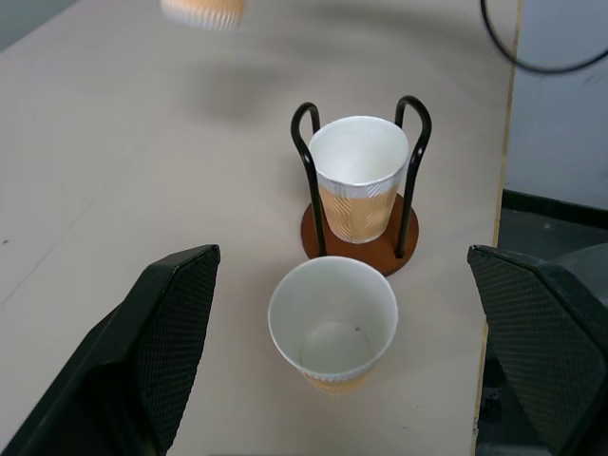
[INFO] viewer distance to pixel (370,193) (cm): 26.1
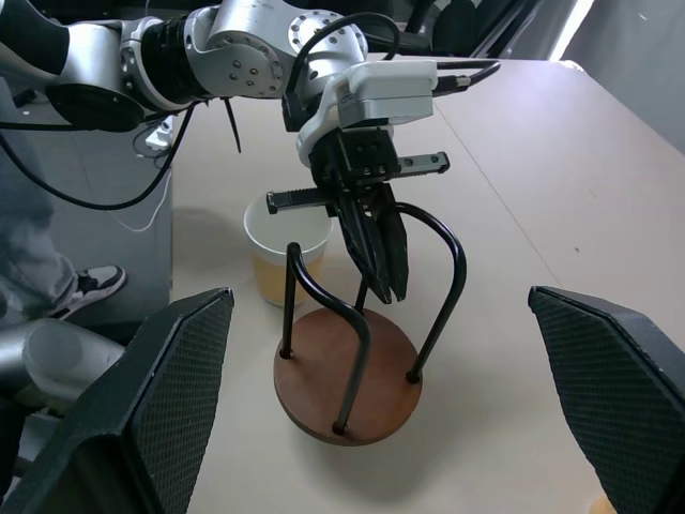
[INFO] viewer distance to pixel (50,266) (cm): 104.7
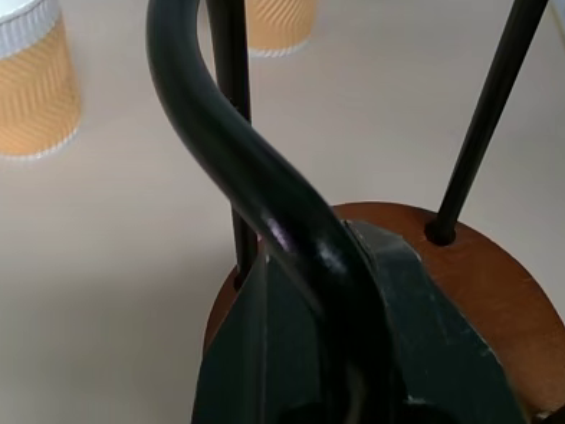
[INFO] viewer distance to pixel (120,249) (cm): 25.4
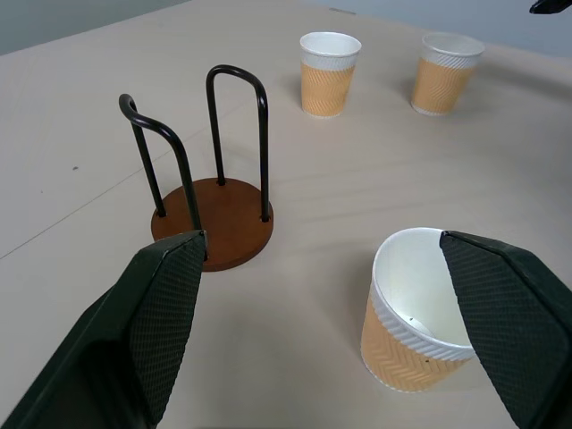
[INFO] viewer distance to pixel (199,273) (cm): 10.0
